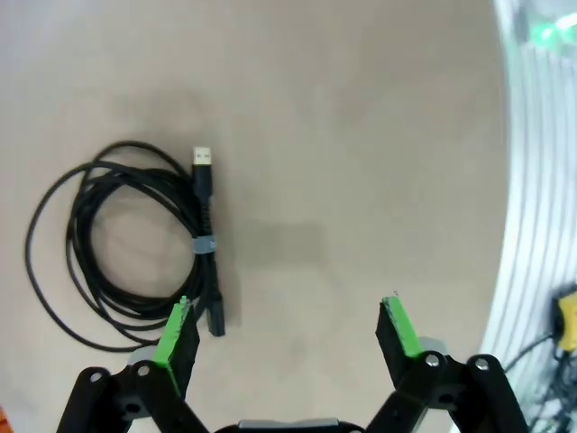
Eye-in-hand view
**Roughly how far is pixel (348, 179) from pixel (157, 217) in the actual scene? (in cm) Answer in a sentence.**
It comes to 14.4 centimeters.

**Please tell me the depth of pixel (101, 31) as seen from the camera. (in cm) Tell me briefly.**
21.4 centimeters from the camera.

**Please tell me the depth of pixel (87, 84) as seen from the camera. (in cm) Tell me briefly.**
Around 22.1 centimeters.

**Range to pixel (275, 357)? (in cm) Answer in a sentence.**
Its depth is about 25.0 centimeters.

**What is the range offset of pixel (516, 295) behind pixel (157, 217)? (in cm) Tell me briefly.**
About 14.9 centimeters.

